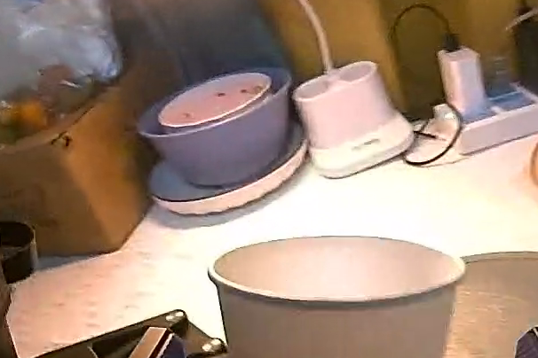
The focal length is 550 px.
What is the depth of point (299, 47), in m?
0.568
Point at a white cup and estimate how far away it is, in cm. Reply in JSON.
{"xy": [335, 325], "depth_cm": 12.3}
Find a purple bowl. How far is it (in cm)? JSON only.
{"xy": [221, 153], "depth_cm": 50.9}
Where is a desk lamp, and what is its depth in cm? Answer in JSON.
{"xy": [354, 125], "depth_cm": 56.0}
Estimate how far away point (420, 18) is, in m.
0.541
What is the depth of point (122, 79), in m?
0.555
